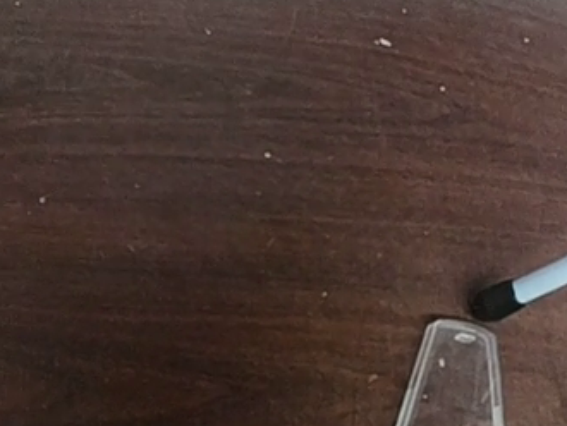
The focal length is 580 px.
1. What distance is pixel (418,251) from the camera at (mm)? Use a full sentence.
Seen from the camera, pixel (418,251) lies at a depth of 322 mm.
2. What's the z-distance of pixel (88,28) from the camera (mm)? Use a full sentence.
Pixel (88,28) appears at a camera distance of 373 mm.
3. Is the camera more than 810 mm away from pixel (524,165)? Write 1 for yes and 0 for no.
0
